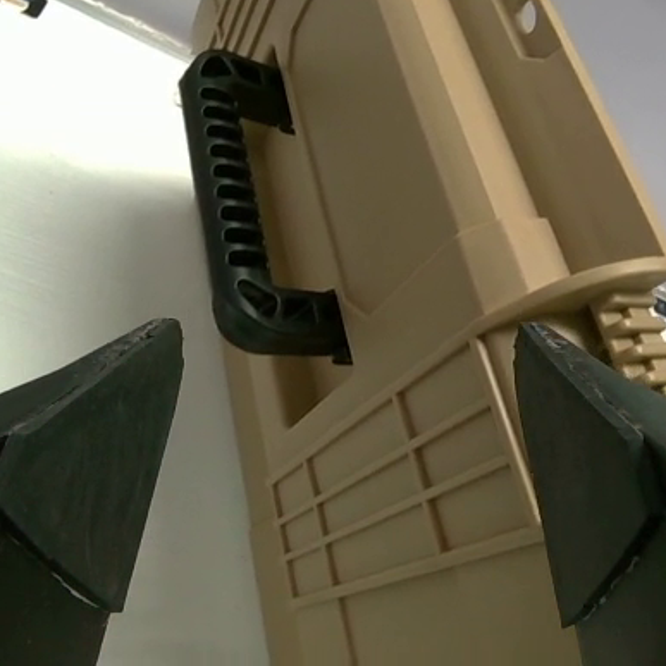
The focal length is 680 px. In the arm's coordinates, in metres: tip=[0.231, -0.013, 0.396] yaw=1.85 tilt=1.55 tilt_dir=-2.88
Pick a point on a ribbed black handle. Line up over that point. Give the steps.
Ribbed black handle: at (265, 317)
Spot straight below the gripper: (17, 611)
Offset right in the image ≈ 0.018 m
Offset up in the image ≈ 0.059 m
Image right, in the arm's axes = (cos(yaw), sin(yaw)) = (cos(1.85), sin(1.85)) = (-0.276, 0.961)
Image up, in the arm's axes = (-sin(yaw), cos(yaw)) = (-0.961, -0.276)
Move = offset right × image right + offset up × image up = 0.018 × (-0.276, 0.961) + 0.059 × (-0.961, -0.276) = (-0.062, 0.001) m
Goal = tip + move = (0.231, -0.013) + (-0.062, 0.001) = (0.169, -0.012) m
Length of the move = √((-0.062)² + 0.001²) = 0.062 m
Already lined up (within 0.02 m)? 0.062 ≥ 0.02, so no
